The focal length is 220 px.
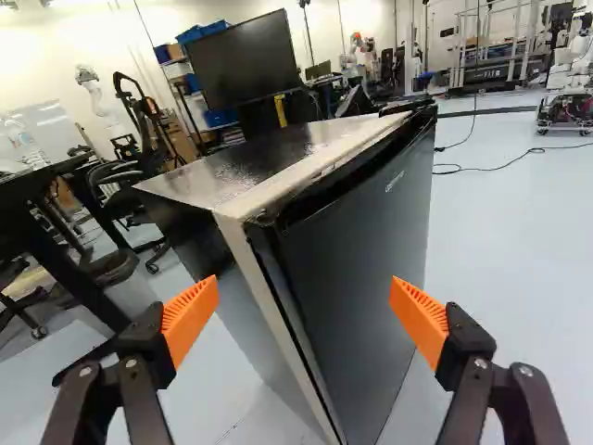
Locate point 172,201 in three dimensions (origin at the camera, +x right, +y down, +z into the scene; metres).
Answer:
(-0.172, -0.039, 0.284)

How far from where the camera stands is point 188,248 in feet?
1.227

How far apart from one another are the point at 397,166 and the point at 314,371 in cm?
31.2

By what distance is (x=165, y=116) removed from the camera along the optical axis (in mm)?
3820

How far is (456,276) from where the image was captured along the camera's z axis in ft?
3.379

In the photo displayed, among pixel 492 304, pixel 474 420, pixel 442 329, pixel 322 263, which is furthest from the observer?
pixel 492 304

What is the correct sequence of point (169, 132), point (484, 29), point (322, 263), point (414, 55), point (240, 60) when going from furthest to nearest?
point (414, 55), point (484, 29), point (169, 132), point (240, 60), point (322, 263)

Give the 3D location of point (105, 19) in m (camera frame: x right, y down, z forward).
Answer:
(-2.985, -3.166, 3.084)

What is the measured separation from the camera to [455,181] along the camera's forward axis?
184.3 centimetres

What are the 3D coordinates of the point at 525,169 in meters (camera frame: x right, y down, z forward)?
(1.796, -0.515, 1.769)

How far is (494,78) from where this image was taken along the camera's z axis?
4432 mm

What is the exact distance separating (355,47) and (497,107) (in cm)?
318.7

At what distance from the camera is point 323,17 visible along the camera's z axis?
6276 millimetres

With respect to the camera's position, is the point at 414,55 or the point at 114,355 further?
the point at 414,55

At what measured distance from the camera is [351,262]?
0.912 ft

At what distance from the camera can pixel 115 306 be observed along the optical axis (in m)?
1.042

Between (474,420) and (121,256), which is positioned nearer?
(474,420)

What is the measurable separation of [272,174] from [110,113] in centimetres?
304.9

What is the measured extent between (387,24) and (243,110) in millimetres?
7871

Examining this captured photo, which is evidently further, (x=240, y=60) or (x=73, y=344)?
(x=240, y=60)

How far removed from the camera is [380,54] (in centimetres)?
791.5

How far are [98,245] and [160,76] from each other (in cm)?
328.3

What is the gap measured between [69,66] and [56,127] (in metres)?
0.899
